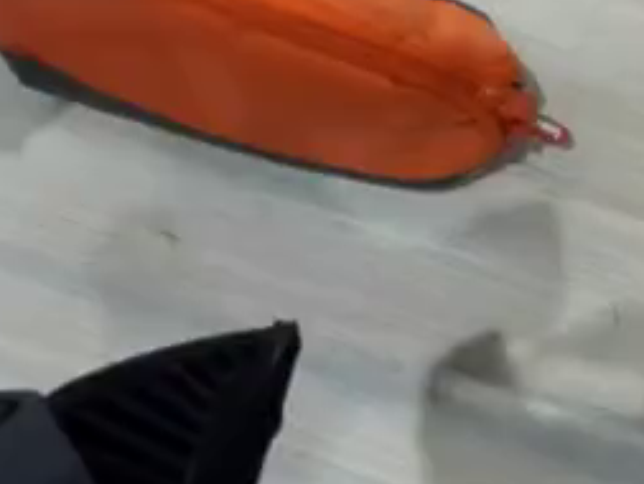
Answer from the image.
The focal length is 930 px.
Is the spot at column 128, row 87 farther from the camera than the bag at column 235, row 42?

yes

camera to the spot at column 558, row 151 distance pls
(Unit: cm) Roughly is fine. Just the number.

40

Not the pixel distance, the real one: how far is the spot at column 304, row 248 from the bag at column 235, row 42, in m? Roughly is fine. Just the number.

0.11

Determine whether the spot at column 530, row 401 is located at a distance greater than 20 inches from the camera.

no

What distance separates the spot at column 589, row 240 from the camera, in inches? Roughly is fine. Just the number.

15

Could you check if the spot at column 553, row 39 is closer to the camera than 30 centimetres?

no

